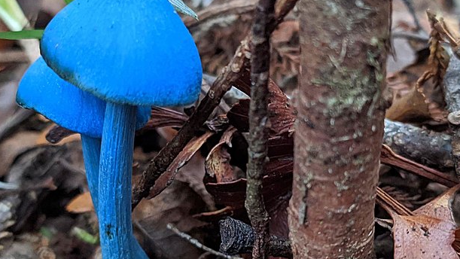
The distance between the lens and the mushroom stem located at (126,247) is 171 mm.
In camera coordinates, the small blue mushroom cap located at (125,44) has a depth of 142 mm.
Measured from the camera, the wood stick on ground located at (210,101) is 165 mm away.
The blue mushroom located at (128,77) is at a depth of 142 mm.
